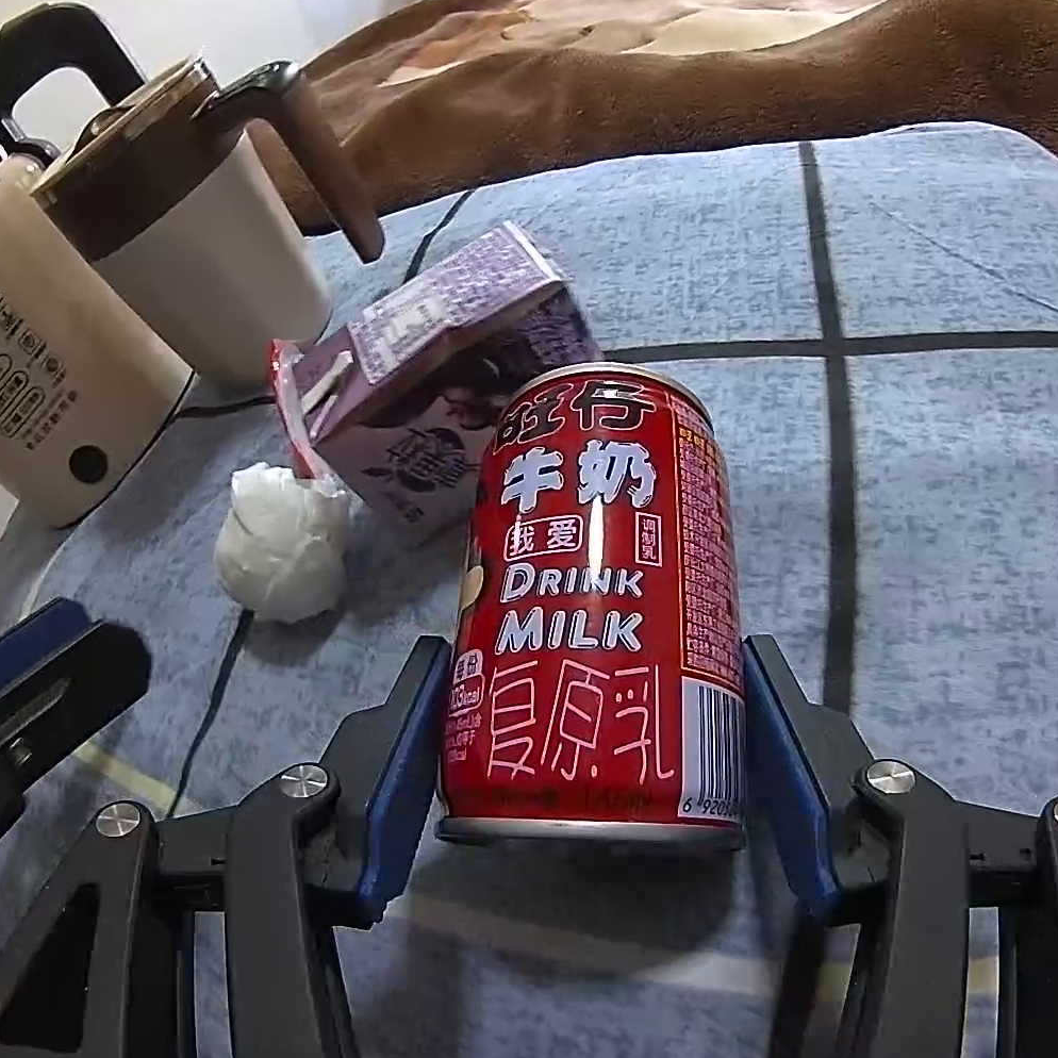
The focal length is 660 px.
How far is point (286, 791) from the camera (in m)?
0.07
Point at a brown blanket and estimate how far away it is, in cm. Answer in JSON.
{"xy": [914, 62], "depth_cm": 29.7}
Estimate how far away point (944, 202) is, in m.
0.19
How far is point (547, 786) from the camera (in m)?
0.08
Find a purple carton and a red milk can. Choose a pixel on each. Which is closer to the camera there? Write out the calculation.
Purple carton: at (444, 372), depth ~ 14.1 cm
Red milk can: at (600, 608), depth ~ 9.4 cm
Compare the depths: 9.4 < 14.1
Closer to the camera: red milk can
